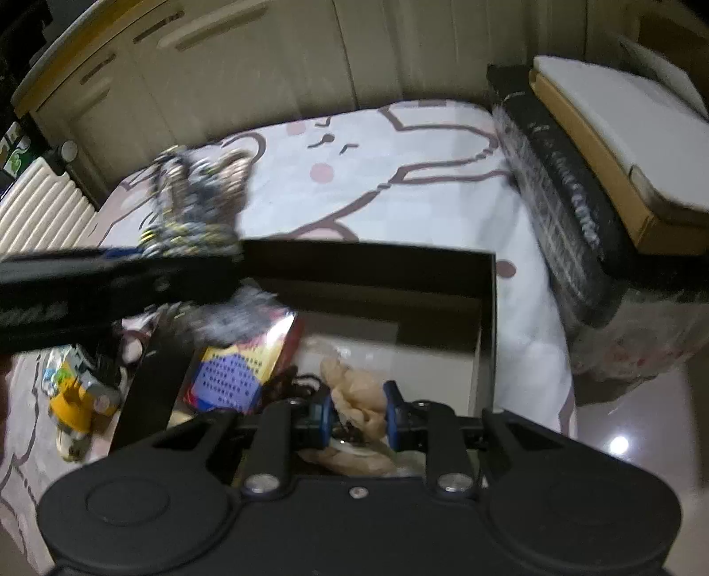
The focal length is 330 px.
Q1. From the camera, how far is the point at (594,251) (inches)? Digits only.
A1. 6.3

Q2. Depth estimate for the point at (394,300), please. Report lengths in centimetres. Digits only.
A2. 22.6

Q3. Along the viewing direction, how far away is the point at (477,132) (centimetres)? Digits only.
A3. 34.8

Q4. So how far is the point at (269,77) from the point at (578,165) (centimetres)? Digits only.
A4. 43.9

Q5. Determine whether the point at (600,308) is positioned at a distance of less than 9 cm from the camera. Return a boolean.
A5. False

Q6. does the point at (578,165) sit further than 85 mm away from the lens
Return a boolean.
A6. True

